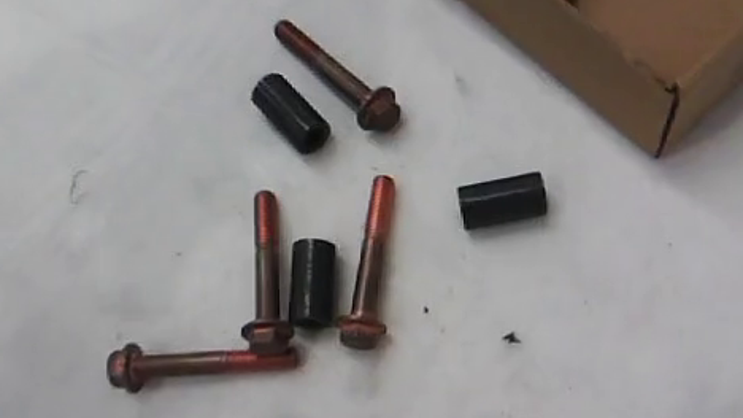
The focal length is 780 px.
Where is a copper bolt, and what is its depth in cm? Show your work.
Location: (130, 367)
Edge pixels: (107, 367), (296, 367)
Span in pixels = 296 - 107 = 189 px
Real span: about 7.5 cm
Distance from the camera = focal length * real span / span in pixels = 780 * 7.5 / 189 = 31.0 cm
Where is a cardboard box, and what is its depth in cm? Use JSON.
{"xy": [670, 24], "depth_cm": 33.4}
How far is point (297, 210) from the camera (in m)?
0.336
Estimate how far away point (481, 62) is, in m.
0.344
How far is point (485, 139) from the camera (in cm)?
33.4
